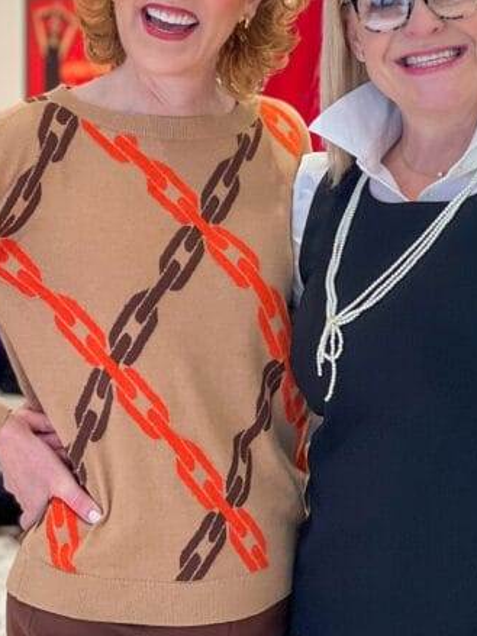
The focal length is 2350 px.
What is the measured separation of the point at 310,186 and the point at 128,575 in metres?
0.46

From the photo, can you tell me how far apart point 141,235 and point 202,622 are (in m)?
0.40

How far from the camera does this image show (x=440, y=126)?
2320mm

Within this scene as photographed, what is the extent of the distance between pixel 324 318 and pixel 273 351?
0.15 m

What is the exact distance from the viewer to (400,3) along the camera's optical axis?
7.54ft

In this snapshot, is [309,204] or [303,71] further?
[303,71]

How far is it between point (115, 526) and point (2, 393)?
2.66m

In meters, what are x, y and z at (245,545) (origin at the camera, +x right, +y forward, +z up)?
(0.01, 2.39, -0.23)

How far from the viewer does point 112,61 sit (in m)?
2.59

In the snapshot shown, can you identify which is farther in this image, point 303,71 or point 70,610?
point 303,71

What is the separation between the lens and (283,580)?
2434 mm

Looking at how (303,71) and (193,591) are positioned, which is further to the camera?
(303,71)

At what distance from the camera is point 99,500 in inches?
94.9

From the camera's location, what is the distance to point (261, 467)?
2.42 metres

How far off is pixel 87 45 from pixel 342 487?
2.03 feet

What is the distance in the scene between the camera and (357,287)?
2.29 metres

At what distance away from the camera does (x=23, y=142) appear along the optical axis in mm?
2452

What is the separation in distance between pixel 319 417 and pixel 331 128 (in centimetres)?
30

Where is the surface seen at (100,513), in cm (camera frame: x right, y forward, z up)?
(-14, 240, -20)

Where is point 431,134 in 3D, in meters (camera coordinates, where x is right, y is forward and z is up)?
(0.19, 2.33, 0.18)

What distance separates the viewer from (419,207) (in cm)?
228
